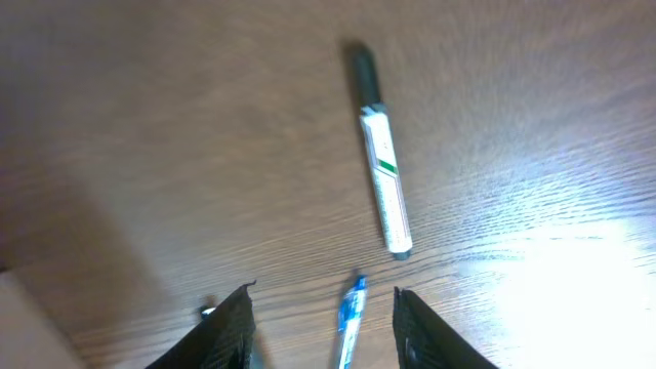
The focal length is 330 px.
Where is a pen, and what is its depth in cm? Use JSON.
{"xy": [374, 121], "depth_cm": 20.5}
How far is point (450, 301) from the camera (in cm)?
24.9
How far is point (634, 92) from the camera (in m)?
0.199
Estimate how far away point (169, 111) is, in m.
0.232
